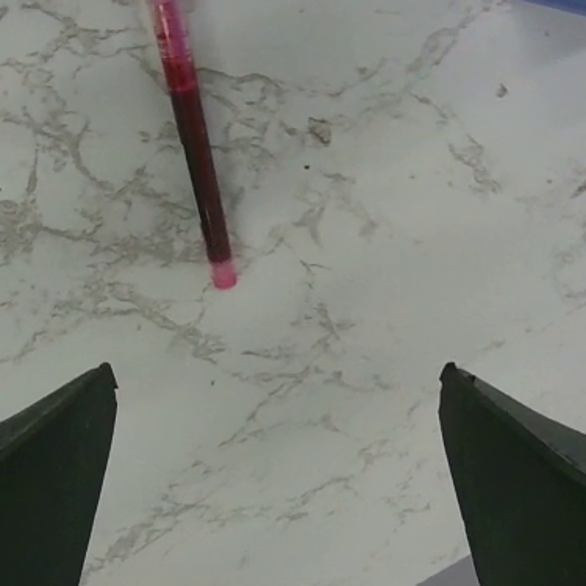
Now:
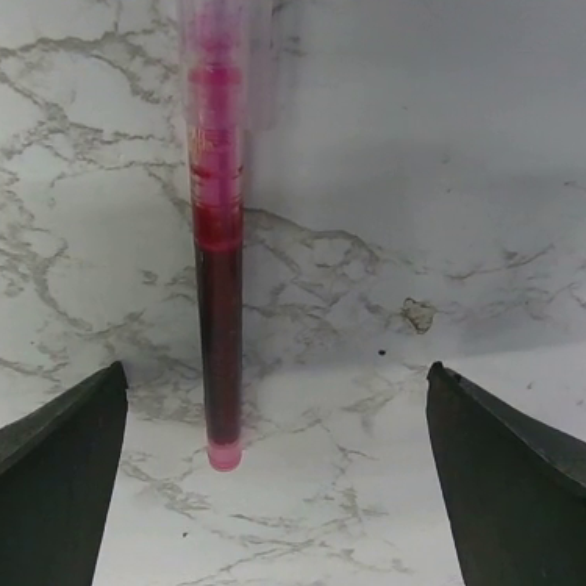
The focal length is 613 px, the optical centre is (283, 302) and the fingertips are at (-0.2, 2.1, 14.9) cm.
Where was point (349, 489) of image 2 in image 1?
[320, 305]
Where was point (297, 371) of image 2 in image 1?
[256, 195]
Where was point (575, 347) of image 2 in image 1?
[429, 136]
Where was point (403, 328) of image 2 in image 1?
[314, 143]
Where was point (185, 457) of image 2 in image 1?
[197, 297]
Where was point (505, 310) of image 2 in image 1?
[374, 114]
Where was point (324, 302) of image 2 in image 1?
[258, 132]
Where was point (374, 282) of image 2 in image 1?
[285, 109]
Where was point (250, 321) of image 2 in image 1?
[216, 158]
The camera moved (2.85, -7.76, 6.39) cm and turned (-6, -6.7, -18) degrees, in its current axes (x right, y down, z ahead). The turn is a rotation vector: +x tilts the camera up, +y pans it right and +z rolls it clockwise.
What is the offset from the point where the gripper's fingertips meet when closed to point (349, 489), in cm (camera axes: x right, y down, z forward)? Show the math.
Same point in image 1: (320, 305)
Lens distortion: small
With the camera's turn undone = (320, 305) rotated by (6, 6.7, 18) degrees = (399, 264)
Disparity in y = 264 − 489 = -225 px
Pixels from centre = 264 − 302 = -38 px
Depth = (focal length × move down − pixels from centre × move ahead) / disparity = (613 × (-7.76) − (-38) × 6.39) / (-225) = (-4756.88 − (-242.82)) / (-225) = -4514.06 / (-225) = 20.1 cm
Right of the camera = (x − centre x) × depth / focal length = (349 − 283) × 20.1 / 613 = 2.2 cm
Down from the camera = (y − centre y) × depth / focal length = (489 − 302) × 20.1 / 613 = 6.1 cm
Offset = (right, down, depth) − fingertips = (2.2, 6.1, 20.1) − (-0.2, 2.1, 14.9) = (2.4, 4.0, 5.2) cm
Is that point where the fingertips would close? no
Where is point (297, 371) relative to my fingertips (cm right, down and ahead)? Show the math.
Same point in image 1: (256, 195)
Lens distortion: small
With the camera's turn undone = (256, 195) rotated by (6, 6.7, 18) degrees = (373, 136)
Disparity in y = 136 − 371 = -235 px
Pixels from centre = 136 − 302 = -166 px
Depth = (focal length × move down − pixels from centre × move ahead) / disparity = (613 × (-7.76) − (-166) × 6.39) / (-235) = (-4756.88 − (-1060.74)) / (-235) = -3696.14 / (-235) = 15.7 cm
Right of the camera = (x − centre x) × depth / focal length = (297 − 283) × 15.7 / 613 = 0.4 cm
Down from the camera = (y − centre y) × depth / focal length = (371 − 302) × 15.7 / 613 = 1.8 cm
Offset = (right, down, depth) − fingertips = (0.4, 1.8, 15.7) − (-0.2, 2.1, 14.9) = (0.6, -0.3, 0.8) cm
Is that point where the fingertips would close? maybe
